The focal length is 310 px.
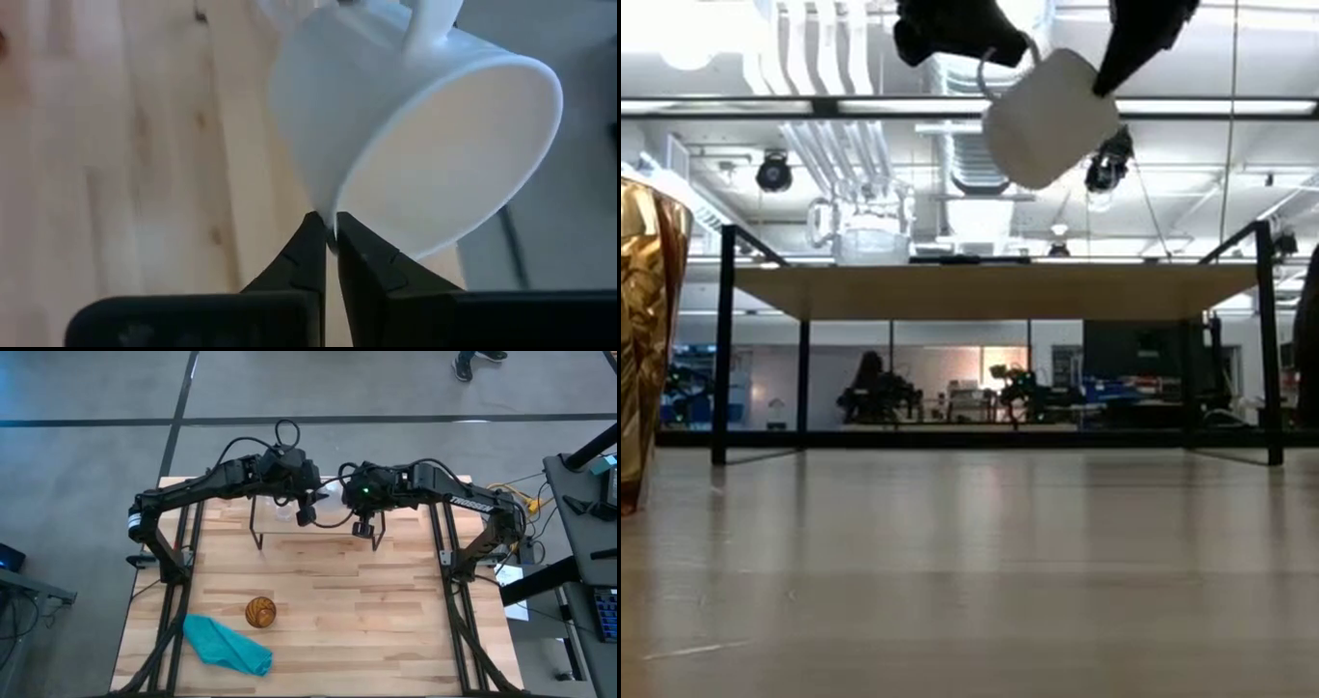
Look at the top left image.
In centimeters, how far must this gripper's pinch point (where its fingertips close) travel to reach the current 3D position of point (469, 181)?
7.4

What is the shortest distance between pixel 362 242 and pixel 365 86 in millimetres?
58

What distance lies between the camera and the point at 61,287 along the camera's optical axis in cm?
31.5

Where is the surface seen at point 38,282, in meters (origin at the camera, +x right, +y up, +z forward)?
(-0.269, -0.108, 0.311)

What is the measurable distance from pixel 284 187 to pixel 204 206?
0.100 meters

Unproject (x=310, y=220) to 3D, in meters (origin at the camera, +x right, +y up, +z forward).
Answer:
(0.001, -0.014, 0.097)

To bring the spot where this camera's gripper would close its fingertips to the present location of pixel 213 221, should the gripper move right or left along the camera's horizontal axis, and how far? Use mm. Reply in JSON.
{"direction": "left", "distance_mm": 124}

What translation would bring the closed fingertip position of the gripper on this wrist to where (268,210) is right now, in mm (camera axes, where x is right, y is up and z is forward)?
(-60, -26, 287)

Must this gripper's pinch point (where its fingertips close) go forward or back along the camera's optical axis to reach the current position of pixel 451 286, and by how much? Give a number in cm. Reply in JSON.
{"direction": "back", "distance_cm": 4.9}

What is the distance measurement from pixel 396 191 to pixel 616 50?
3.031 meters

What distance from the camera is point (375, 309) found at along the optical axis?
6.7 cm

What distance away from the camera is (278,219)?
0.397 meters

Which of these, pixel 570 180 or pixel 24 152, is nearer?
pixel 24 152

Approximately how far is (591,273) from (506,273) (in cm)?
61.2

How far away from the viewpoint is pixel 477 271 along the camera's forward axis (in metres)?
1.469

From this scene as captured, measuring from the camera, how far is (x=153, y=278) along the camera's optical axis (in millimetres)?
342

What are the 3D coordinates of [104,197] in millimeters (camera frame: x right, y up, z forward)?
(-224, -25, 343)

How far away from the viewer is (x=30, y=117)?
1.103 ft

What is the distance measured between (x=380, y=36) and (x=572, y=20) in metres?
2.820

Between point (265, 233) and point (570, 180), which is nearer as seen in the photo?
point (265, 233)

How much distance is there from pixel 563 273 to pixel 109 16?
7.056 ft

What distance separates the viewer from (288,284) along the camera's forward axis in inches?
2.37

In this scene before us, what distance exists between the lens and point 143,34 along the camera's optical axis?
1.280 ft

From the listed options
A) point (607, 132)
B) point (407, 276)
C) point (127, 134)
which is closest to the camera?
point (407, 276)

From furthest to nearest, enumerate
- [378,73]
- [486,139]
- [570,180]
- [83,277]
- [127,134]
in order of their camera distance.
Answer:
[570,180] > [127,134] > [83,277] > [486,139] > [378,73]

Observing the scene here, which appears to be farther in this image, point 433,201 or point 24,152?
point 24,152

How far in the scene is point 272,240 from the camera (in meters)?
0.391
